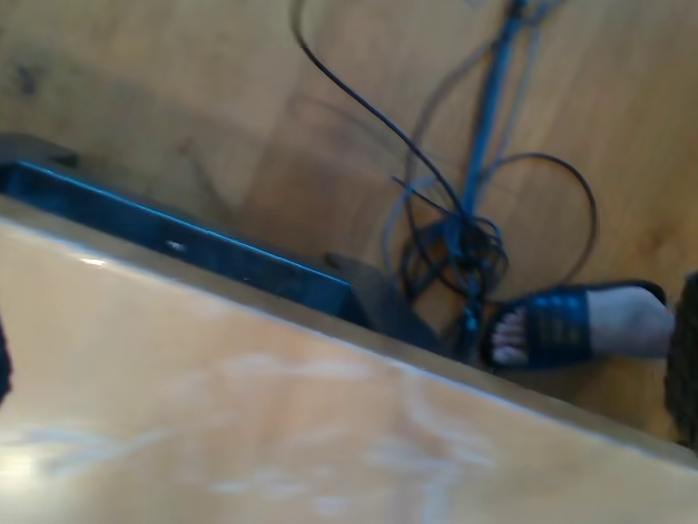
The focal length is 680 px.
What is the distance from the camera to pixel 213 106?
0.536m

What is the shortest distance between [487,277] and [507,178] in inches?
3.40

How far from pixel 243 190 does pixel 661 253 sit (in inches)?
14.81

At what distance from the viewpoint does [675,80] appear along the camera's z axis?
1.928 ft

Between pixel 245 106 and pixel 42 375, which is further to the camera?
pixel 245 106

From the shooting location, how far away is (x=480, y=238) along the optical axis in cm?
58.6

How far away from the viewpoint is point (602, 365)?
63.4 centimetres

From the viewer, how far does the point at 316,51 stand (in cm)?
54.2

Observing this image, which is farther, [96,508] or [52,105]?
[52,105]

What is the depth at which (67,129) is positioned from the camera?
52.3 centimetres

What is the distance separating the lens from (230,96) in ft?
1.761

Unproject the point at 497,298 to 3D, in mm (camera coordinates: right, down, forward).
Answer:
(130, 32, 596)

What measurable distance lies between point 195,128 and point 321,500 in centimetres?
33.3

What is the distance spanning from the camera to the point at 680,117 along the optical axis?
23.34 inches

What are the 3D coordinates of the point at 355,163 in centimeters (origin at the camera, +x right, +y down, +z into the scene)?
(0.6, -8.1, 56.0)

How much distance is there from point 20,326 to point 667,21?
55.7cm

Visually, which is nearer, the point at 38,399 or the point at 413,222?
the point at 38,399

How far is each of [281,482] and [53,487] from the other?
9.3 cm

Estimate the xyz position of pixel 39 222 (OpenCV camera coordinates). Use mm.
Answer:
(-124, -16, 275)

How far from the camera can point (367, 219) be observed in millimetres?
569
